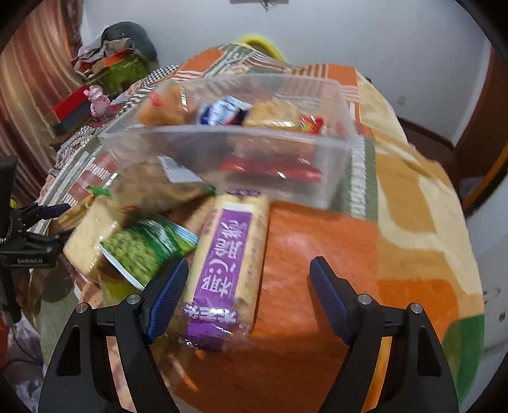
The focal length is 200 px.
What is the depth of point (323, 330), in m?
0.099
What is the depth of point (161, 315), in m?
0.070
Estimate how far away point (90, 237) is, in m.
0.124
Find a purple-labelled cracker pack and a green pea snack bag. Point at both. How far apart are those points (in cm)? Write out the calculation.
Purple-labelled cracker pack: at (227, 270), depth ≈ 10.9 cm
Green pea snack bag: at (146, 251), depth ≈ 11.7 cm
Gap across the image ≈ 5.6 cm
Depth gap = 11.7 − 10.9 = 0.8 cm
Total distance = √(gap across the image² + depth gap²) = √(5.6² + 0.8²) = 5.7 cm
